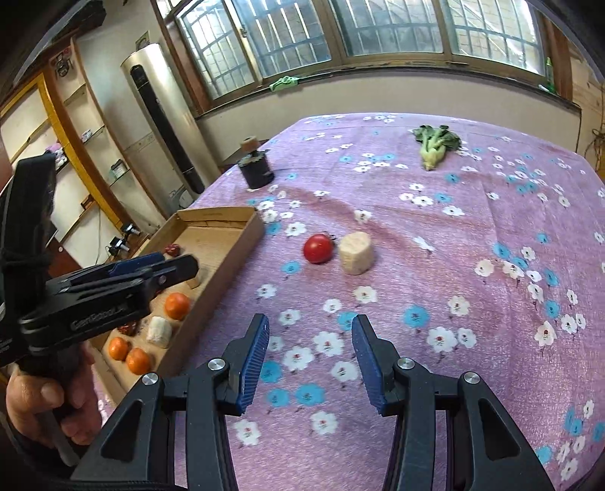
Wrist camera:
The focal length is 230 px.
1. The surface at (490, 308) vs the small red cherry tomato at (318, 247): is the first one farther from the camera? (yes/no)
No
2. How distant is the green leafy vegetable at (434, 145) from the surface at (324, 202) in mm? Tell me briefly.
Close to 222 millimeters.
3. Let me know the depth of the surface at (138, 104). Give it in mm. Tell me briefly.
The surface at (138, 104) sits about 1179 millimeters away.
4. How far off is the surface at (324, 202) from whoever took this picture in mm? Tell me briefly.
305 millimeters, roughly.
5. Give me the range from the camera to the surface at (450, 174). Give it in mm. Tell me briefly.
Looks like 287 millimeters.
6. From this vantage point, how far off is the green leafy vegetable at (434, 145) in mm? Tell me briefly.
Roughly 314 millimeters from the viewpoint.
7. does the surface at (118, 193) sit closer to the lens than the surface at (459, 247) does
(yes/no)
No
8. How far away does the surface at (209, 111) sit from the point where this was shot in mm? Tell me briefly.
1570 millimeters from the camera.
